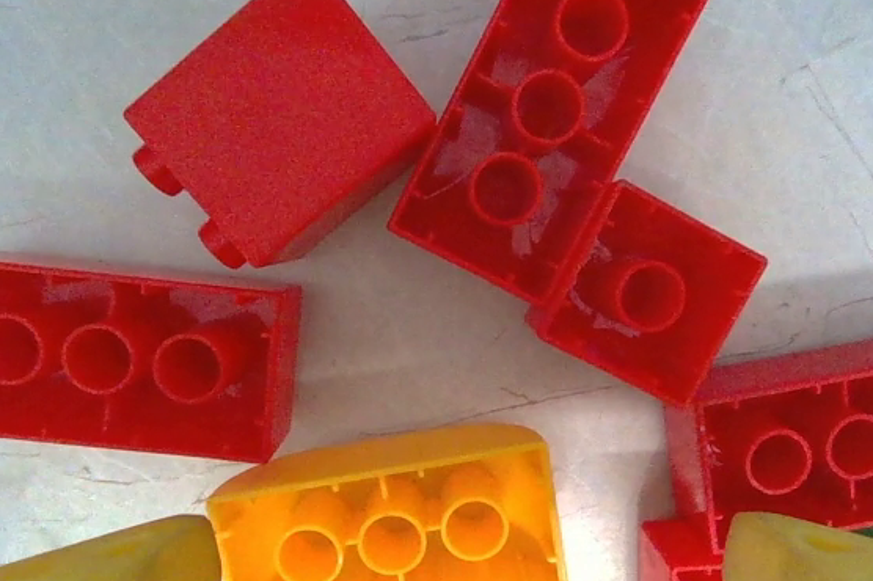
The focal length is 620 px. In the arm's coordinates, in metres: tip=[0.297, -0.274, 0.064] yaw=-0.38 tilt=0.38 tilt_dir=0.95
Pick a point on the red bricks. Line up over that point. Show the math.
Red bricks: at (555, 109)
Where the gripper would land: (457, 486)
Offset right in the image ≈ 0.018 m
Offset up in the image ≈ 0.071 m
Image right, in the arm's axes = (cos(yaw), sin(yaw)) = (cos(-0.38), sin(-0.38)) = (0.929, -0.371)
Image up, in the arm's axes = (-sin(yaw), cos(yaw)) = (0.371, 0.929)
Move = offset right × image right + offset up × image up = 0.018 × (0.929, -0.371) + 0.071 × (0.371, 0.929) = (0.043, 0.059) m
Goal = tip + move = (0.297, -0.274) + (0.043, 0.059) = (0.340, -0.215) m
Length of the move = √(0.043² + 0.059²) = 0.073 m
Lined up already (within 0.02 m)? 0.073 ≥ 0.02, so no
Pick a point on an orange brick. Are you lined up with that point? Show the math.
Orange brick: at (393, 534)
Where the gripper would land: (457, 486)
Offset right in the image ≈ -0.013 m
Offset up in the image ≈ -0.012 m
Image right, in the arm's axes = (cos(yaw), sin(yaw)) = (cos(-0.38), sin(-0.38)) = (0.929, -0.371)
Image up, in the arm's axes = (-sin(yaw), cos(yaw)) = (0.371, 0.929)
Move = offset right × image right + offset up × image up = -0.013 × (0.929, -0.371) + (-0.012) × (0.371, 0.929) = (-0.017, -0.006) m
Goal = tip + move = (0.297, -0.274) + (-0.017, -0.006) = (0.280, -0.280) m
Length of the move = √((-0.017)² + (-0.006)²) = 0.018 m
Lined up (within 0.02 m)? 0.018 < 0.02, so yes
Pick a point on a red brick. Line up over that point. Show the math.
Red brick: at (121, 372)
Where the gripper would land: (457, 486)
Offset right in the image ≈ -0.064 m
Offset up in the image ≈ 0.023 m
Image right, in the arm's axes = (cos(yaw), sin(yaw)) = (cos(-0.38), sin(-0.38)) = (0.929, -0.371)
Image up, in the arm's axes = (-sin(yaw), cos(yaw)) = (0.371, 0.929)
Move = offset right × image right + offset up × image up = -0.064 × (0.929, -0.371) + 0.023 × (0.371, 0.929) = (-0.051, 0.045) m
Goal = tip + move = (0.297, -0.274) + (-0.051, 0.045) = (0.246, -0.229) m
Length of the move = √((-0.051)² + 0.045²) = 0.068 m
Lined up already (within 0.02 m)? 0.068 ≥ 0.02, so no
